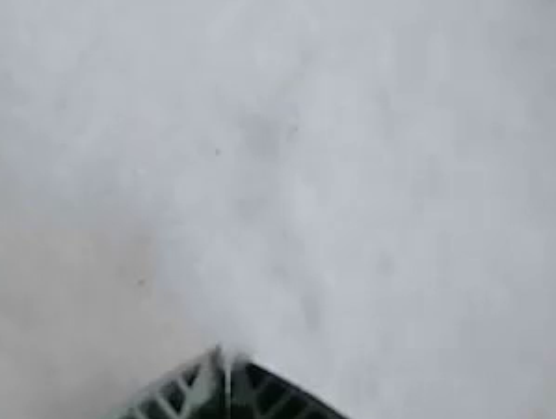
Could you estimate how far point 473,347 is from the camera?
0.15 m

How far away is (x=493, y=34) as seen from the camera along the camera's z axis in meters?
0.16

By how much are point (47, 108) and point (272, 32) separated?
4.6cm

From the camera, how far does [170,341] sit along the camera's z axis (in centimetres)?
15.6

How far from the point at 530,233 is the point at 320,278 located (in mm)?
40

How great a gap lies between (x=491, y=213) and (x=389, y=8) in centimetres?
4.3

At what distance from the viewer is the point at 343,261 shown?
156 millimetres

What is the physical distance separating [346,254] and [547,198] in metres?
0.04

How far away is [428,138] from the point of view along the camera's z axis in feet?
0.52

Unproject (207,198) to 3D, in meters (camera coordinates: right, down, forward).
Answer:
(-0.013, -0.002, 0.159)

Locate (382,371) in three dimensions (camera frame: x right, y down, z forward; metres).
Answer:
(0.019, 0.030, 0.154)

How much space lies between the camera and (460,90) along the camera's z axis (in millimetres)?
158

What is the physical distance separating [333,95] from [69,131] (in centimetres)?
5.1

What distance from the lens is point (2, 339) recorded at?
158mm

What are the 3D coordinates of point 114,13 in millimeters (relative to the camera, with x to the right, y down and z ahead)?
(-32, -38, 164)

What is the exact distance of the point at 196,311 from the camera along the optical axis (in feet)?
0.51

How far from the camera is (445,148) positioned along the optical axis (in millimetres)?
157
